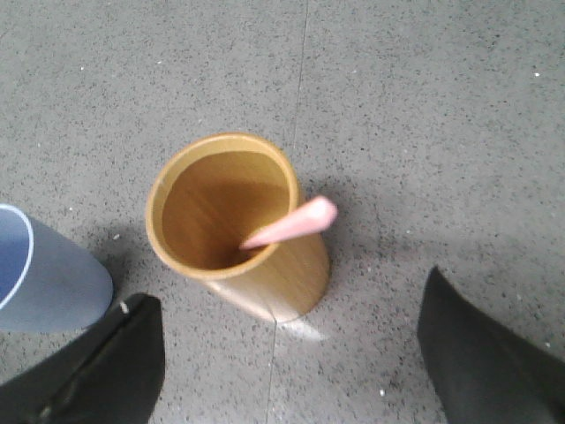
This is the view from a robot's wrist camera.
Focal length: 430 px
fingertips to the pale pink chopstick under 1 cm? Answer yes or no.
no
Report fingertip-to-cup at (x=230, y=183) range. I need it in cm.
roughly 16.6 cm
